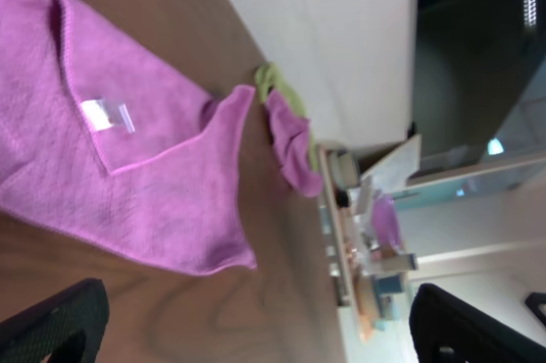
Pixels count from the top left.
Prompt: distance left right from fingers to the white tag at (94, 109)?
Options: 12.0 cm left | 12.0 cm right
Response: 12.0 cm left

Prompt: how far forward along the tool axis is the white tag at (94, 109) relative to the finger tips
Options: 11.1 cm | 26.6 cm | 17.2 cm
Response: 17.2 cm

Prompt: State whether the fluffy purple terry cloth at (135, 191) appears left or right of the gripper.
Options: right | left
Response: left

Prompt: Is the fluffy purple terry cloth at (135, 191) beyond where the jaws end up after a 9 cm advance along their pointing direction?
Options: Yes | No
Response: Yes

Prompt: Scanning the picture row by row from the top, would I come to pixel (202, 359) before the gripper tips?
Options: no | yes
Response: no

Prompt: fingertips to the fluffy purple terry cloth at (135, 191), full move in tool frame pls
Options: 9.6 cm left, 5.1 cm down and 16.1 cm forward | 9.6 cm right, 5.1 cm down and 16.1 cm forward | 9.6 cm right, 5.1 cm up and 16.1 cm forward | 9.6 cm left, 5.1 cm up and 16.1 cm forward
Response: 9.6 cm left, 5.1 cm down and 16.1 cm forward

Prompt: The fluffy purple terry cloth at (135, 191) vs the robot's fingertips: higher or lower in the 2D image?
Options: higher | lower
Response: higher

